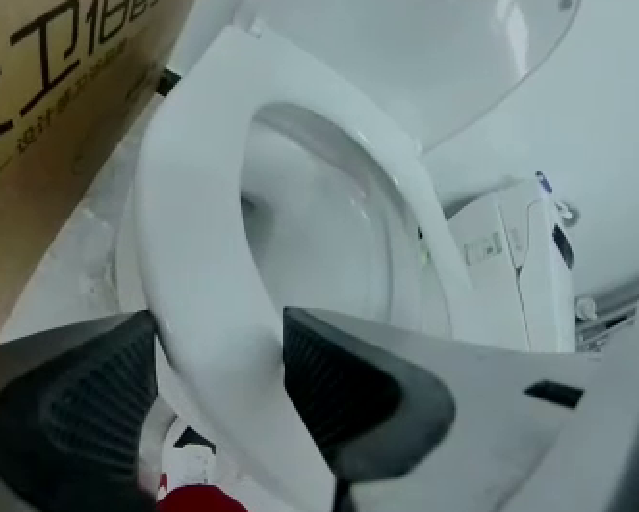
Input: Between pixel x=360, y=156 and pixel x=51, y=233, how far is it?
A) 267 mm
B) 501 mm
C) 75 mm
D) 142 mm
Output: B
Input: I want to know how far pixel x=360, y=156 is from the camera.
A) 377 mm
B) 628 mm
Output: A
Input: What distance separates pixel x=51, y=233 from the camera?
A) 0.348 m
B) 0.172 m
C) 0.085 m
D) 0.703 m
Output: A
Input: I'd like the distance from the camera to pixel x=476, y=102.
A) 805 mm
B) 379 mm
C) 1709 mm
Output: B
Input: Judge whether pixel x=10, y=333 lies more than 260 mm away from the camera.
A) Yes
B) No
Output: A
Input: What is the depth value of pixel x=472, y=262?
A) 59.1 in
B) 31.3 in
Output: B
